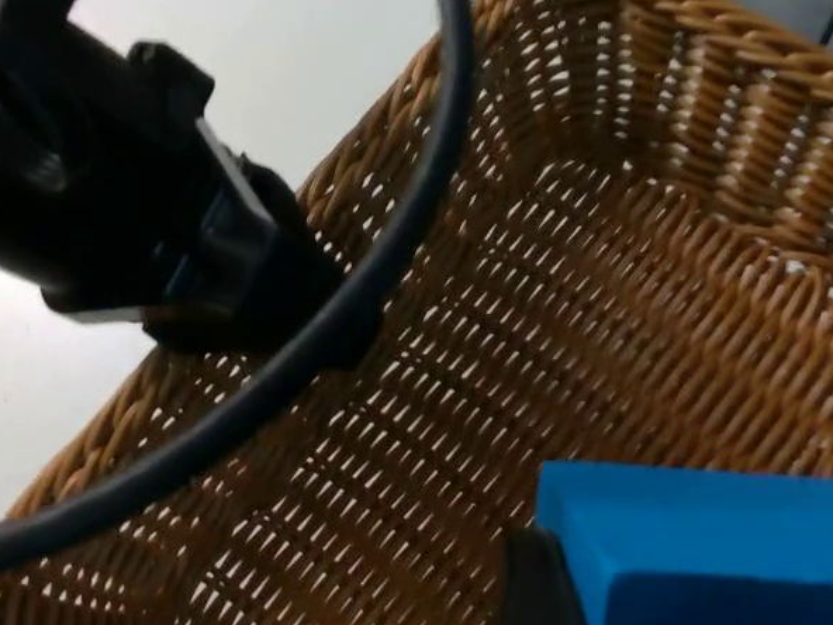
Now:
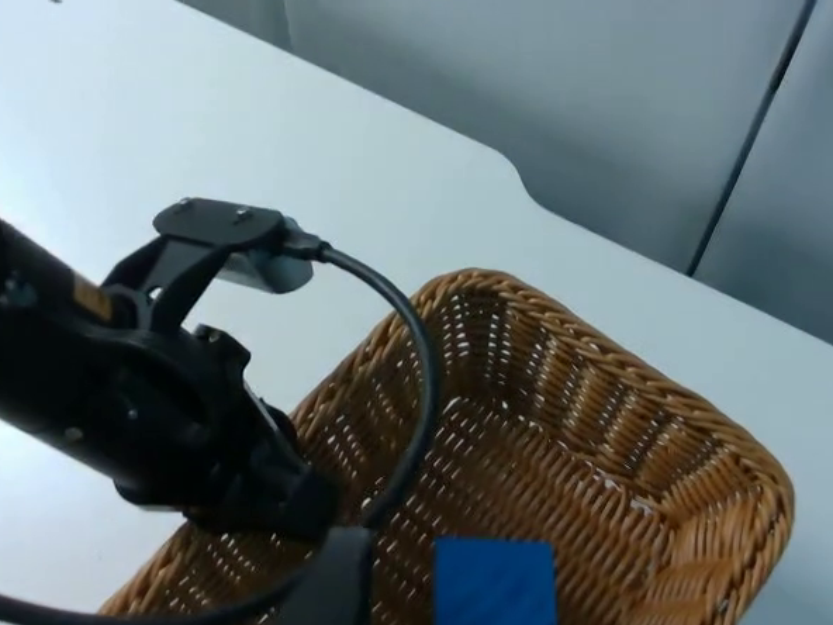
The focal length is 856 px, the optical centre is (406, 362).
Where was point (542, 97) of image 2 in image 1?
out of view
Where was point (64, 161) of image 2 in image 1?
out of view
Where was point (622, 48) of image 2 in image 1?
out of view
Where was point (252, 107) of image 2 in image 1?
out of view
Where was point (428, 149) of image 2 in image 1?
out of view
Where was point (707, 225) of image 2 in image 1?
out of view
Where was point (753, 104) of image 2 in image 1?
out of view
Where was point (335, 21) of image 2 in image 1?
out of view
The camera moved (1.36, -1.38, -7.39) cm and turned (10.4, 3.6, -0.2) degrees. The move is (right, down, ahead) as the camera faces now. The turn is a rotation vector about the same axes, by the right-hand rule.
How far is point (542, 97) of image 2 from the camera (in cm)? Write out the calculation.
Same point in image 1: out of view, so can't triangulate
Depth by eye ≈ 58.0 cm
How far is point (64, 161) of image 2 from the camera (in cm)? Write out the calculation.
Same point in image 1: out of view, so can't triangulate
Depth by eye ≈ 59.7 cm
